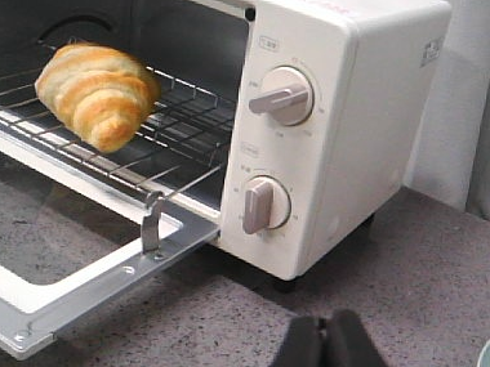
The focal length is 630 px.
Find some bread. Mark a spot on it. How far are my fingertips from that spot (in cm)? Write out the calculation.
Where the fingertips would meet: at (335, 360), depth ≈ 11.7 cm
Bread: at (98, 89), depth ≈ 44.4 cm
Ahead = object depth - fingertip depth = 44.4 - 11.7 = 32.7 cm
Right of the fingertips ≈ -16.4 cm
Down from the fingertips ≈ -10.2 cm
Distance = √(ahead² + right² + down²) = √(32.7² + (-16.4)² + (-10.2)²) = 38.0 cm
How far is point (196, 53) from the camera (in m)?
0.62
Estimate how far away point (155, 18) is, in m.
0.62
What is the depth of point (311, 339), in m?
0.10
